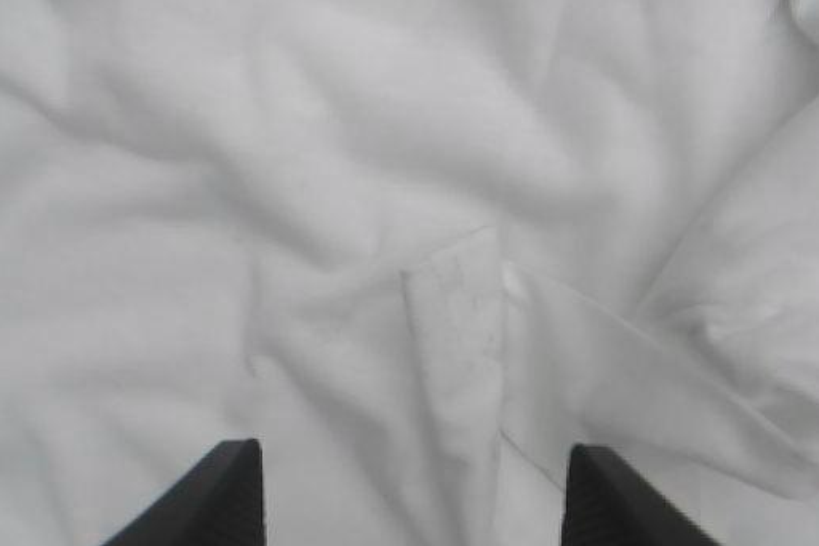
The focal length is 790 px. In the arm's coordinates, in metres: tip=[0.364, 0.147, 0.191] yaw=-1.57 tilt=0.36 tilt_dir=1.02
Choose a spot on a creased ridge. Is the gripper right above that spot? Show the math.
Creased ridge: at (455, 313)
Going straight down, the gripper lands at: (518, 353)
Error right in the picture ≈ -0.018 m
Error up in the picture ≈ 0.009 m
Picture right, in the arm's axes = (cos(yaw), sin(yaw)) = (cos(-1.57), sin(-1.57)) = (0.001, -1.000)
Picture up, in the arm's axes = (-sin(yaw), cos(yaw)) = (1.000, 0.001)
Move = error right × picture right + error up × picture up = -0.018 × (0.001, -1.000) + 0.009 × (1.000, 0.001) = (0.009, 0.018) m
New position = tip + move = (0.364, 0.147) + (0.009, 0.018) = (0.373, 0.165) m
Length of the move = √(0.009² + 0.018²) = 0.02012 m
Lined up (within 0.02 m)? 0.02012 ≥ 0.02, so no
